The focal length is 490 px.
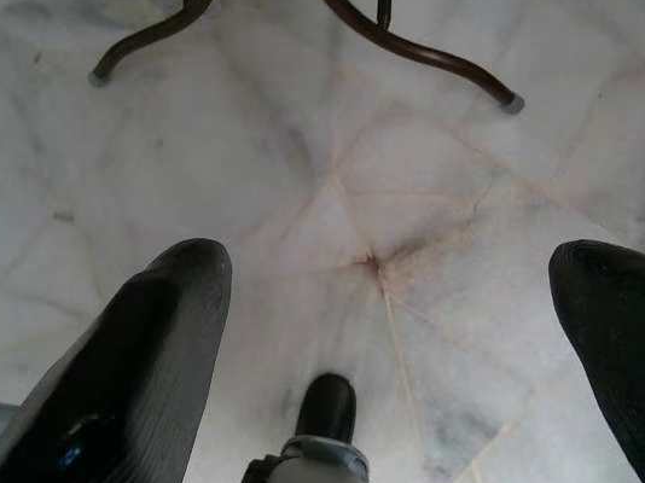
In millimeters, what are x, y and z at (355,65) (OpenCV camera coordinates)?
(50, -268, 728)

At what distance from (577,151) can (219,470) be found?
65.6 centimetres

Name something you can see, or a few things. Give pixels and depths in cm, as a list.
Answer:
- pale floor (330, 153): 70.8 cm

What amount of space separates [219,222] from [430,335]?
1.100 ft

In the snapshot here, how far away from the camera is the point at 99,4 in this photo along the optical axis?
812mm

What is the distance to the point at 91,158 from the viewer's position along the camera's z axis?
0.758 metres

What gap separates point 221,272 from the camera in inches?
3.84

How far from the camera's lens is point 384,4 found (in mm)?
601

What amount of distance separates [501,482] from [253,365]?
1.134ft

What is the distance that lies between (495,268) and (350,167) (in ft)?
0.804

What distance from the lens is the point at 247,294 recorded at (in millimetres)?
684

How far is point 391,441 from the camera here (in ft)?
2.074

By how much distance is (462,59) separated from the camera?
0.615 m

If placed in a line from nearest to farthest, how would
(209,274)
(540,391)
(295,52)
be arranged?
(209,274) → (540,391) → (295,52)

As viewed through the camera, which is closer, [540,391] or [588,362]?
[588,362]

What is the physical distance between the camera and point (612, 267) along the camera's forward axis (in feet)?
0.268

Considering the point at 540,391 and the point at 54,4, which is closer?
the point at 540,391

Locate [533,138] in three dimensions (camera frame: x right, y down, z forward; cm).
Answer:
(30.1, -14.8, 69.0)
